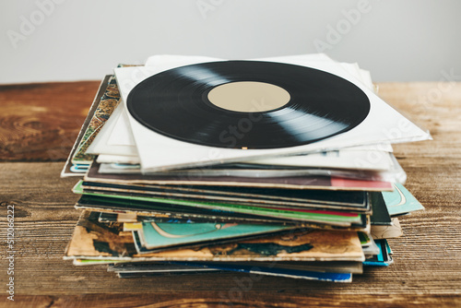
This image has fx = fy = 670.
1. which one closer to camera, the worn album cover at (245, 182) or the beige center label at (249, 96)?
The worn album cover, by the look of it.
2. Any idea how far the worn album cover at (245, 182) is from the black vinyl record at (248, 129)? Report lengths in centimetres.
Somewhere around 8.1cm.
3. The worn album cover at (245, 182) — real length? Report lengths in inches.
It's about 12.5in long.
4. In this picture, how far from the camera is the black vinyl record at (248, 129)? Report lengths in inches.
Maybe 29.5in.
